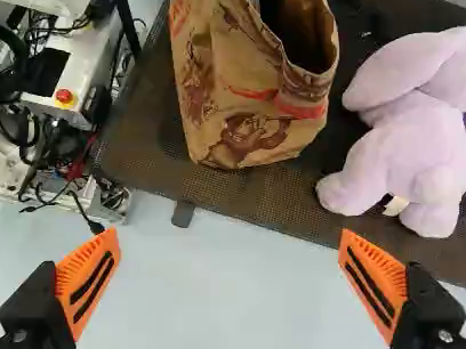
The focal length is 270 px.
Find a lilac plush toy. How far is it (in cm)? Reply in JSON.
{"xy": [431, 89], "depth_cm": 36.5}
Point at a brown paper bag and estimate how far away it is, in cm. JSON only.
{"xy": [254, 71], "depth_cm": 21.7}
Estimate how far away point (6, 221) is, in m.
0.985
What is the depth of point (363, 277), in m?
0.150
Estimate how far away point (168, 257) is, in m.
1.017
